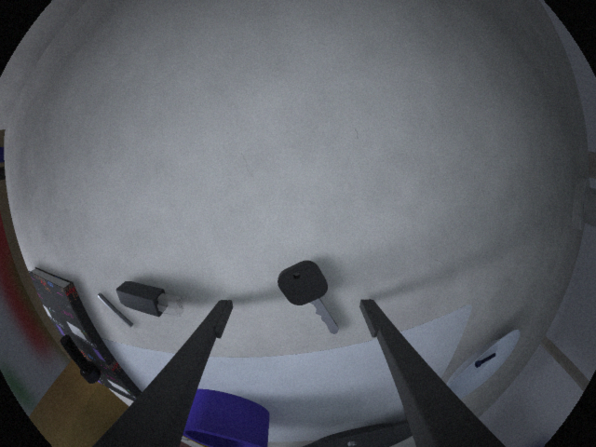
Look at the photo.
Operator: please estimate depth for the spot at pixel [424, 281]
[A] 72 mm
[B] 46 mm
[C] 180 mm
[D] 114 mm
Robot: [D] 114 mm
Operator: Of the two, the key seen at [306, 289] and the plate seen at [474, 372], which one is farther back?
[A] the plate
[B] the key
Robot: [A] the plate
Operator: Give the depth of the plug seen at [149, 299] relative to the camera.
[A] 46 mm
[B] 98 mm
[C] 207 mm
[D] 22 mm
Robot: [B] 98 mm
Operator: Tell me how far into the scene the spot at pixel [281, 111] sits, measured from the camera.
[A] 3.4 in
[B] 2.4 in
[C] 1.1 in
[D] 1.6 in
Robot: [A] 3.4 in
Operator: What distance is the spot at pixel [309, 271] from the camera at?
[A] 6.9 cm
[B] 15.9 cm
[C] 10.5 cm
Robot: [C] 10.5 cm
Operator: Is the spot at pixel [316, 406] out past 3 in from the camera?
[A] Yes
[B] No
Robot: [A] Yes
